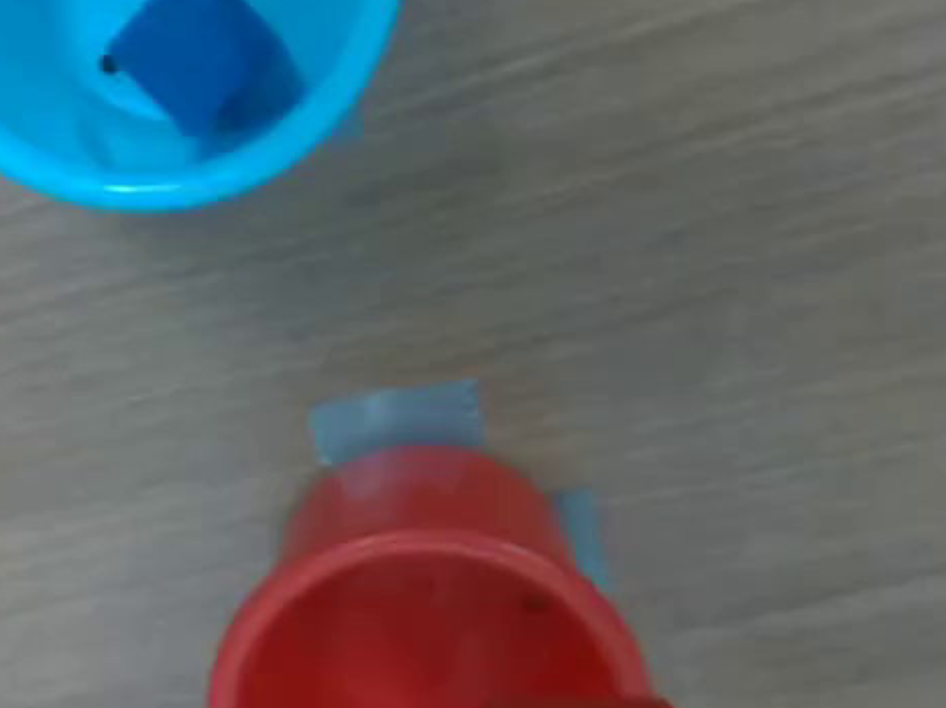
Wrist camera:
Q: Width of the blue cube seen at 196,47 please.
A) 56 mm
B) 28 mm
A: B)
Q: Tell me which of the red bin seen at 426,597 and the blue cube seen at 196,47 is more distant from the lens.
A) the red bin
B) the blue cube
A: A)
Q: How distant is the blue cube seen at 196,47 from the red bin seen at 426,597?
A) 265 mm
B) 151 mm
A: B)
